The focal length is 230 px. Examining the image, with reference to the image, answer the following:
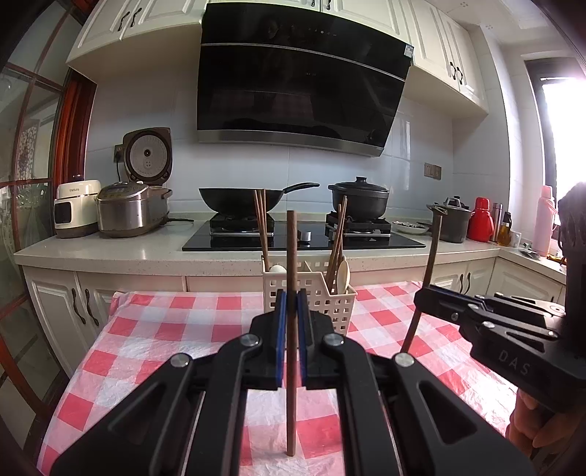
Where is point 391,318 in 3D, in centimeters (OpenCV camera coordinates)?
(22.2, 17.3, 45.3)

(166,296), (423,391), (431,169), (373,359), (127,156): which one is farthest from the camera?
(431,169)

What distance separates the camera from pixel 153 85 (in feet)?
2.585

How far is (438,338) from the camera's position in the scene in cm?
35.9

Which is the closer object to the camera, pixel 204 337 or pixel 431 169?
pixel 204 337

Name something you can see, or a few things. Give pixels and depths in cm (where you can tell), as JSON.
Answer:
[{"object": "white perforated plastic utensil basket", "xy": [322, 297], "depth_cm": 33.2}, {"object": "pale spoon", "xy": [343, 273], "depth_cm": 37.3}, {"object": "red-and-white checked plastic tablecloth", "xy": [165, 344], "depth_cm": 32.2}, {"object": "long dark brown wooden chopstick", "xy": [291, 330]}]

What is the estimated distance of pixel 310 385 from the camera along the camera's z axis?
6.6cm

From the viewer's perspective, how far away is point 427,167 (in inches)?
48.88

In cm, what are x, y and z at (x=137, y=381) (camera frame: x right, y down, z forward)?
(-22.7, 20.7, 22.5)

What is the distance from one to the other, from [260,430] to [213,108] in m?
1.006

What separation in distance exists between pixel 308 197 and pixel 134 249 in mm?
837

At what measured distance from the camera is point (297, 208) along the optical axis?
3.713ft

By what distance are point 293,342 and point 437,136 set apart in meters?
1.675

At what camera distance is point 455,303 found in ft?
0.385

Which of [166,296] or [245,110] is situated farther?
[245,110]

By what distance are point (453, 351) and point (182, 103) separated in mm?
1340

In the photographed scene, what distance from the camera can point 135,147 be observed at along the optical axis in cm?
76.7

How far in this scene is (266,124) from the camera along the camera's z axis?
0.876 m
